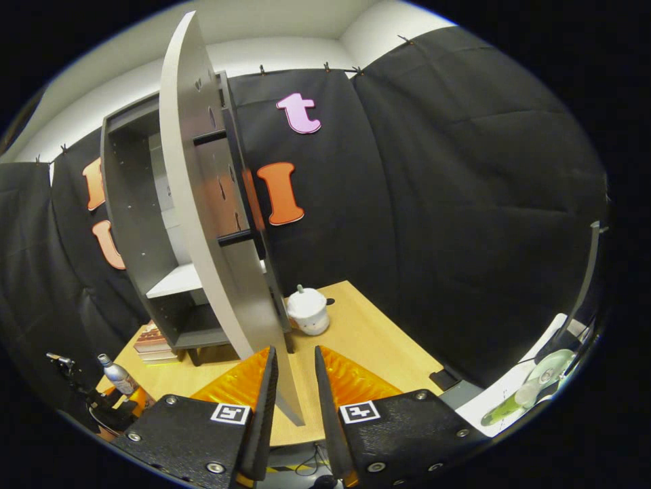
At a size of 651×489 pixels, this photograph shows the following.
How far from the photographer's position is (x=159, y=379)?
0.378 m

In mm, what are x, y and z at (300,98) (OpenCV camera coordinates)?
(-70, -640, 654)

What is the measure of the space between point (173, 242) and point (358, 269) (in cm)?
69.8

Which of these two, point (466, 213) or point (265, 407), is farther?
point (466, 213)

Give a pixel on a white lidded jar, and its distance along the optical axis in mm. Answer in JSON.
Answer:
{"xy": [308, 311], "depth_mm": 534}

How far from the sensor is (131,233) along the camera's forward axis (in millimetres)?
400

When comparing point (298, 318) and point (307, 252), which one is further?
point (307, 252)

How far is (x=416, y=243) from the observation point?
2.717 ft

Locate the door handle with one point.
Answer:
[245, 203]

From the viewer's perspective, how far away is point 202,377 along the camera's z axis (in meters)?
0.423

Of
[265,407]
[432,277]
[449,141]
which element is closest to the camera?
[265,407]

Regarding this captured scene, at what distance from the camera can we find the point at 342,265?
845mm

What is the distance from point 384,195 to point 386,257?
0.291m

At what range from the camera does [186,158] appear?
106mm

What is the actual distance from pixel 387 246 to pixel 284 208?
47.0cm

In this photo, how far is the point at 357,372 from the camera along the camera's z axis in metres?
0.097

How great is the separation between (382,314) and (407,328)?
50.7cm

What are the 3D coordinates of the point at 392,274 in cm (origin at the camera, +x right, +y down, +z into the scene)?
(31.0, 15.2, 94.6)

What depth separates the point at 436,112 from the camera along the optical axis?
0.528 meters
